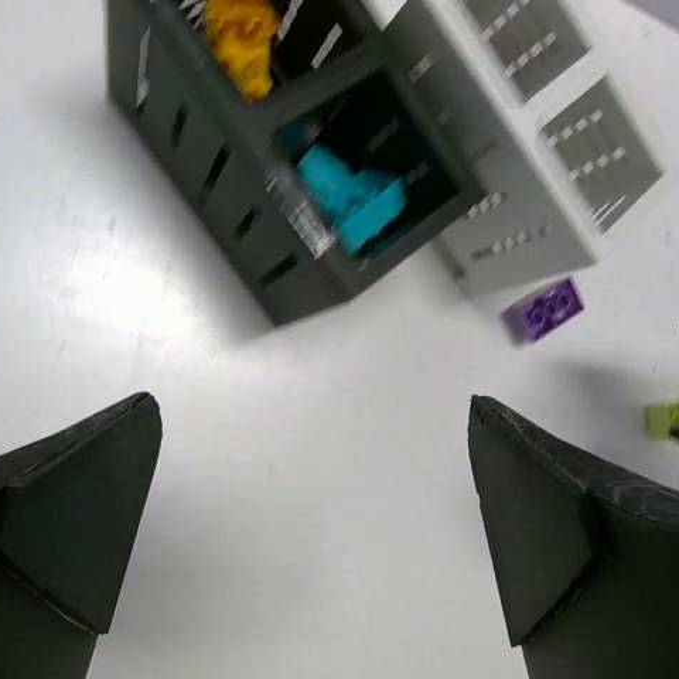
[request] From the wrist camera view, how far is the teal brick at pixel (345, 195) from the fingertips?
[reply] 0.220m
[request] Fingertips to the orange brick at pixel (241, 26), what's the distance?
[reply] 0.248m
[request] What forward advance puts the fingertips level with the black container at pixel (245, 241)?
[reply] 0.172m
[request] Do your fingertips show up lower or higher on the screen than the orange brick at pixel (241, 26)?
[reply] lower
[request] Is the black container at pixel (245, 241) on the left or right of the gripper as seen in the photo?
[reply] left
